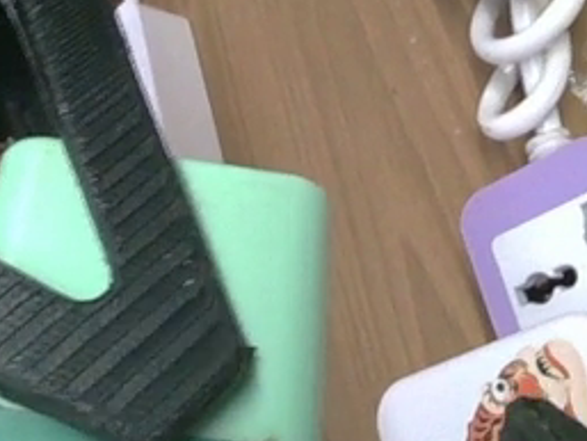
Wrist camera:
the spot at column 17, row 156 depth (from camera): 92 mm
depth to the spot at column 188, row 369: 86 mm
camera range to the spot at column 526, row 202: 240 mm
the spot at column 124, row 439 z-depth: 84 mm
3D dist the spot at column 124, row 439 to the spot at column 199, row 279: 17 mm
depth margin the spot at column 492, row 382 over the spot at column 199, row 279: 84 mm
